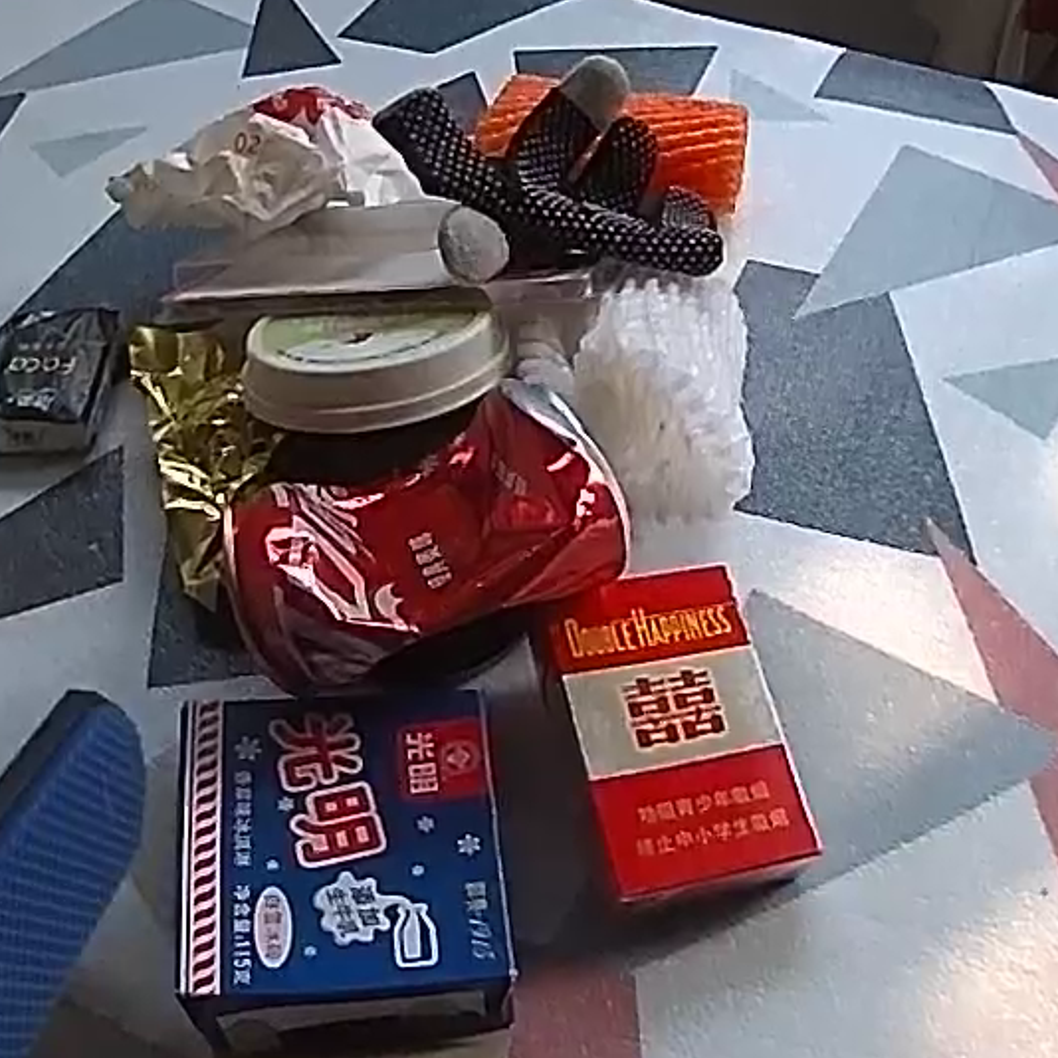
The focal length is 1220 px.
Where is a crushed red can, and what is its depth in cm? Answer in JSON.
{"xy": [510, 512], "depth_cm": 30.0}
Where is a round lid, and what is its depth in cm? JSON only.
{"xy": [321, 369], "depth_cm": 35.3}
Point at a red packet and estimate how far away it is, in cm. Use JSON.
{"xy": [652, 664], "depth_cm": 31.6}
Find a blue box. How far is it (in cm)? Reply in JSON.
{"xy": [343, 860], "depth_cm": 26.5}
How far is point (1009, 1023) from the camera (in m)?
0.27
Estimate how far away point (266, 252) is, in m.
0.41
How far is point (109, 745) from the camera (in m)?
0.10
